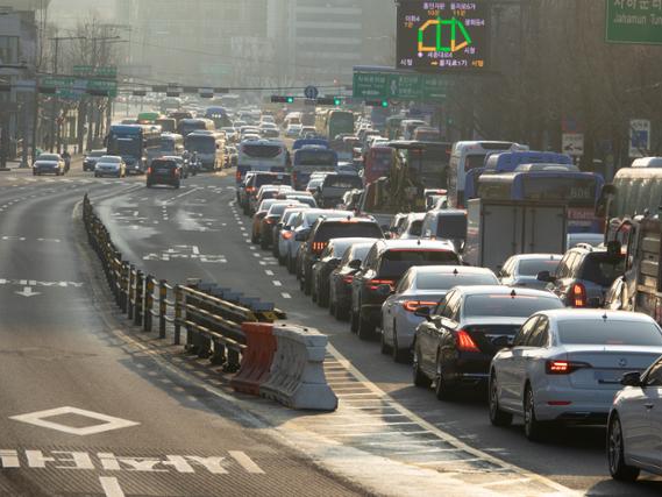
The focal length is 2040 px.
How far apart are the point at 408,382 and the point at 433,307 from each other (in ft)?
3.39

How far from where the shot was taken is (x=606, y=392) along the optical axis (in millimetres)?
19349

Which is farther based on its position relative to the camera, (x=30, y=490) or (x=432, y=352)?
(x=432, y=352)

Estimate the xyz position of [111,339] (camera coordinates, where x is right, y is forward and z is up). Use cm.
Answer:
(-361, 3357, -149)

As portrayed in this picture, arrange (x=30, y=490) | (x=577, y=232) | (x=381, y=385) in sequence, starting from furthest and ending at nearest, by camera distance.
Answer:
(x=577, y=232), (x=381, y=385), (x=30, y=490)

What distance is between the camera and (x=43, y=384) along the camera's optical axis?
24.6 meters

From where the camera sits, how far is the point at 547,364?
64.1 feet

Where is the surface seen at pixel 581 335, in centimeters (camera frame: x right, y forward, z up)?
(243, 1985, -85)

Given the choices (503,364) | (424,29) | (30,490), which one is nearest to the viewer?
(30,490)

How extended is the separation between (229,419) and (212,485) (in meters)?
5.64

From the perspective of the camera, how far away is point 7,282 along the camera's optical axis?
46601mm

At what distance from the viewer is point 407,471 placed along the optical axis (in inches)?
690

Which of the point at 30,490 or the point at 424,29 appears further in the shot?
the point at 424,29

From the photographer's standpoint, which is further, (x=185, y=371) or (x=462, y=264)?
(x=462, y=264)

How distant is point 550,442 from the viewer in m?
20.1

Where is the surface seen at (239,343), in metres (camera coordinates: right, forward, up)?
(-1.22, 27.16, -1.27)

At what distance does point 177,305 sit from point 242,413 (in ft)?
33.4

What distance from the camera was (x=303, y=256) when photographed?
150 ft

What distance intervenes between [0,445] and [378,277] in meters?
15.3

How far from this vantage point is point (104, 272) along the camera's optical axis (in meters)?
50.1

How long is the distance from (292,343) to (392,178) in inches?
1434

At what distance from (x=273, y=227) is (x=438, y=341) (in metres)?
34.1

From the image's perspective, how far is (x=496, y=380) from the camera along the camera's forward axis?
21.5 m
